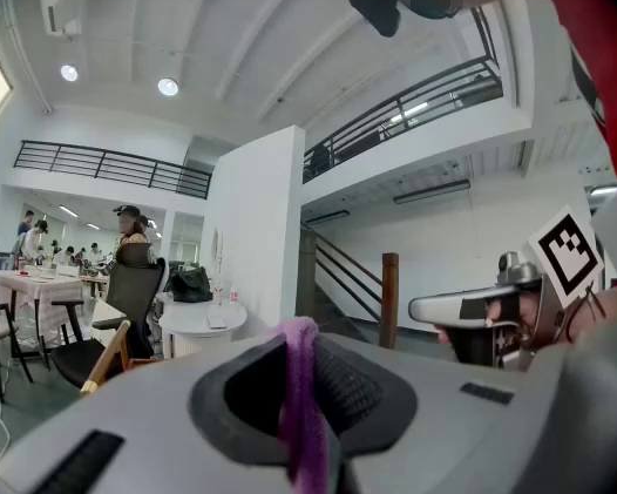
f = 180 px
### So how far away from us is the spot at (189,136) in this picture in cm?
379cm

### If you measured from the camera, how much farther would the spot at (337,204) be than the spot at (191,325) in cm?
304cm

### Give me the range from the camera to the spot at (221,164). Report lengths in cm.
336cm

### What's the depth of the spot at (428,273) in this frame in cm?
255cm

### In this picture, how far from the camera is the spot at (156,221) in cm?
357cm

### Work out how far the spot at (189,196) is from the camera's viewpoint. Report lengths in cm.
373cm

